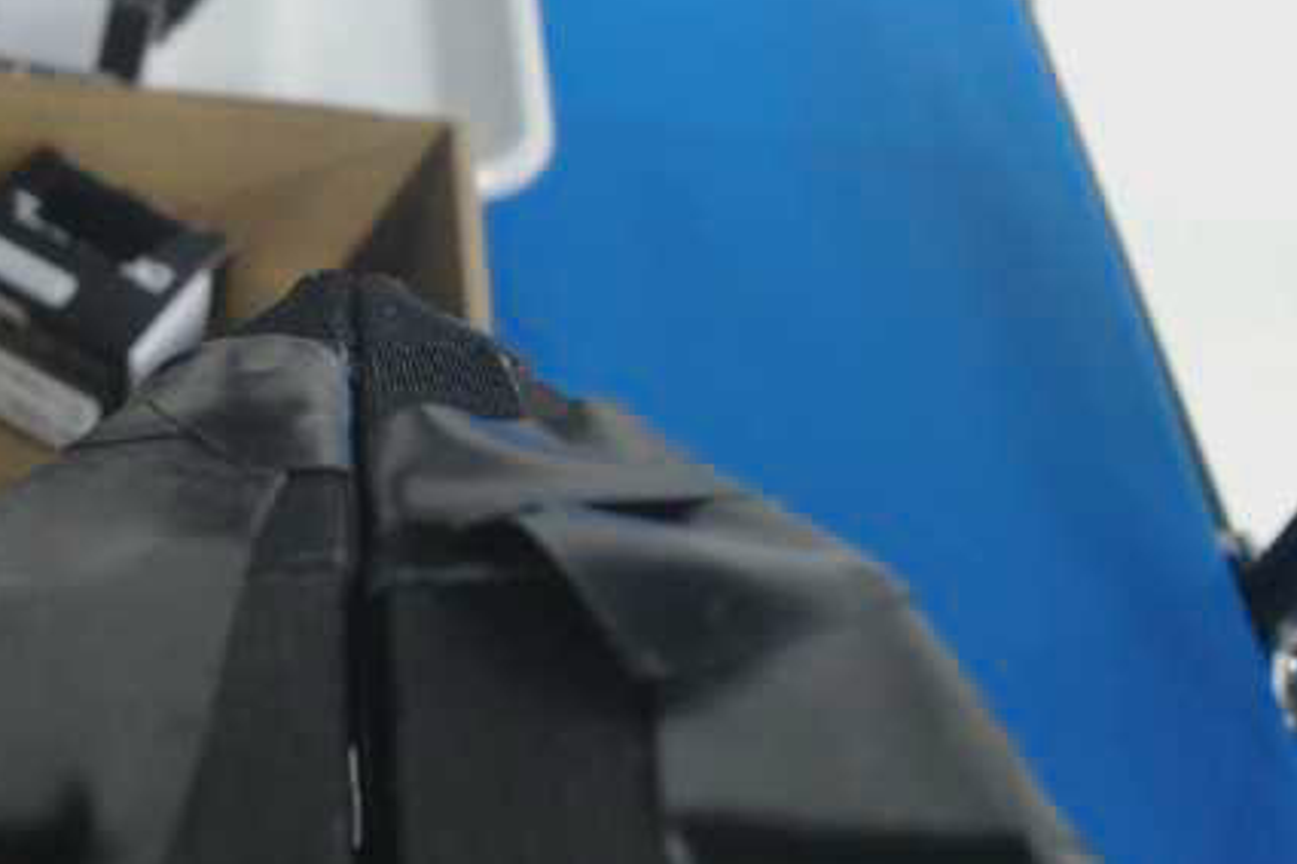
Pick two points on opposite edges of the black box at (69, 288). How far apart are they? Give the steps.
True size ≈ 6.6 cm
Endpoints: (3, 418), (120, 190)
Apparent size = √((120 − 3)² + (418 − 190)²) = 256 px
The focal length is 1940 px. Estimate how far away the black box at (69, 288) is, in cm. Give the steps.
Distance from the camera = focal length × true size / apparent size = 1940 × 6.6 / 256 = 50.0 cm
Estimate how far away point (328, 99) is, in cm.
62.0
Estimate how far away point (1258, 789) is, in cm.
50.0
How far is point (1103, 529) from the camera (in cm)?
55.2
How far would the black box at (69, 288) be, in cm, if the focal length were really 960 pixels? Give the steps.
Distance from the camera = focal length × true size / apparent size = 960 × 6.6 / 256 = 24.8 cm
